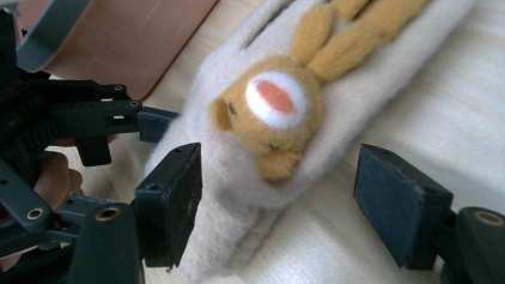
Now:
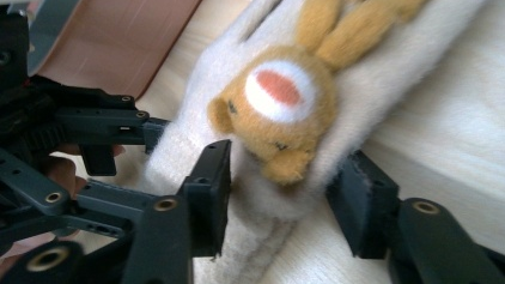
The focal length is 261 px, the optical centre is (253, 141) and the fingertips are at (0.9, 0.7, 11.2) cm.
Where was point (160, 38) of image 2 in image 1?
[171, 39]
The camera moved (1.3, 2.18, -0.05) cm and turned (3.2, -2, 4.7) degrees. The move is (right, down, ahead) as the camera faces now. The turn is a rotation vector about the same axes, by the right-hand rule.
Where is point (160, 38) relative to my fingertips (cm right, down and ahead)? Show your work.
In image 1: (171, 39)
Lens distortion: small
Corrected for the turn = (171, 39) rotated by (-3.2, 2, -4.7) degrees = (175, 63)
Shift in y = 63 − 38 = 25 px
Pixels from centre = 63 − 141 = -78 px
Depth = (focal length × move down − pixels from centre × move ahead) / shift = (261 × 2.18 − (-78) × (-0.05)) / 25 = (568.98 − 3.9) / 25 = 565.08 / 25 = 22.6 cm
Right of the camera = (x − centre x) × depth / focal length = (160 − 253) × 22.6 / 261 = -8.1 cm
Down from the camera = (y − centre y) × depth / focal length = (38 − 141) × 22.6 / 261 = -8.9 cm
Offset = (right, down, depth) − fingertips = (-8.1, -8.9, 22.6) − (0.9, 0.7, 11.2) = (-9.0, -9.6, 11.4) cm
Between the fingers? no
